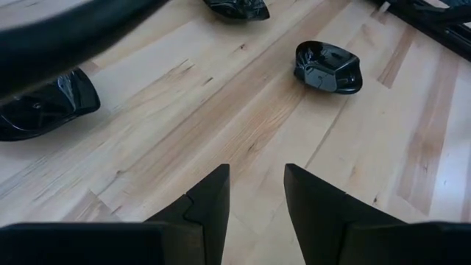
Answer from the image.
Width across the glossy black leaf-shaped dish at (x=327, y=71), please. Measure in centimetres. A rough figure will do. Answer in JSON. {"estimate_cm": 9}
